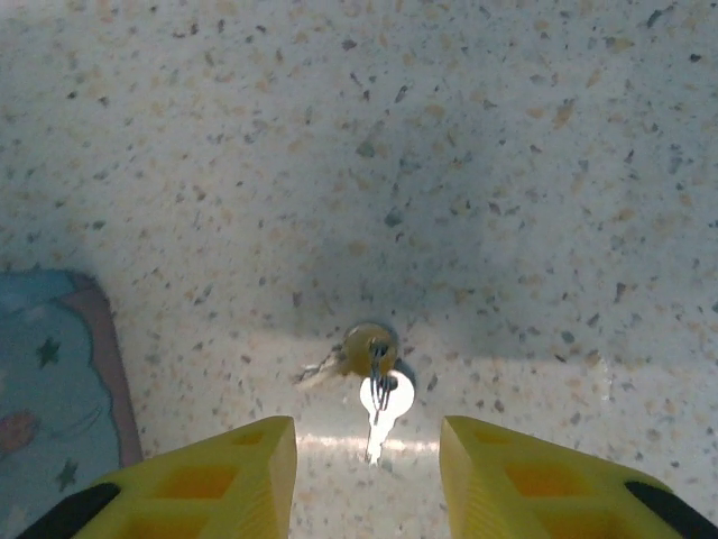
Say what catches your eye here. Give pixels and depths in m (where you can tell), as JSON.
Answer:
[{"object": "speckled table", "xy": [527, 168], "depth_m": 0.098}, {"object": "small brassy ring", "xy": [375, 347]}, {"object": "key", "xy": [381, 408], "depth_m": 0.117}, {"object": "tin box", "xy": [45, 372], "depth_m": 0.100}]

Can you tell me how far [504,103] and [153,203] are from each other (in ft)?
0.289

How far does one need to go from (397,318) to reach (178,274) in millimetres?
59

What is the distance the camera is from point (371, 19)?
9.5cm

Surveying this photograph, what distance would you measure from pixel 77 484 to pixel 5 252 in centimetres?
6.6

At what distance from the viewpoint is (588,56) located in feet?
0.299

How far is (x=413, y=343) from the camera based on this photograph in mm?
111

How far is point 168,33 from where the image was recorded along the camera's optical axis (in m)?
0.101

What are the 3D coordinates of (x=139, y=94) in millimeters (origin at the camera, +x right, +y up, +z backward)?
(-54, 43, -106)

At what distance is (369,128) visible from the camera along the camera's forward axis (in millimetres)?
101

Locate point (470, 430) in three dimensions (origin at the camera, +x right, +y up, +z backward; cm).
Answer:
(2.0, -2.9, -8.2)

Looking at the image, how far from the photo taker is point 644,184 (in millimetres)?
96

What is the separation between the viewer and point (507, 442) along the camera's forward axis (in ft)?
0.250

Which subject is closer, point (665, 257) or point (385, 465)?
point (665, 257)

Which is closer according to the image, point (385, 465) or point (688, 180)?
point (688, 180)

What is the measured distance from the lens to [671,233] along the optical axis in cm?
9.7

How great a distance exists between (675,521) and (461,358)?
0.059 metres

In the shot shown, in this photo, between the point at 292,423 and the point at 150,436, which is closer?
the point at 292,423
